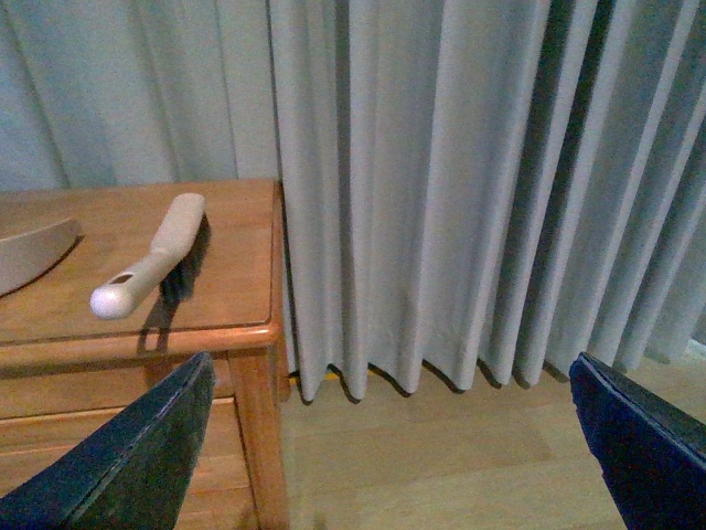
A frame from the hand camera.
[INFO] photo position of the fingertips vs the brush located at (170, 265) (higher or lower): lower
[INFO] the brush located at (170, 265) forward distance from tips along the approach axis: 25.0 cm
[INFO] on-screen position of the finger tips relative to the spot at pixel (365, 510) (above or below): above
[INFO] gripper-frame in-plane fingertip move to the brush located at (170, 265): left by 16.5 cm, then down by 11.5 cm
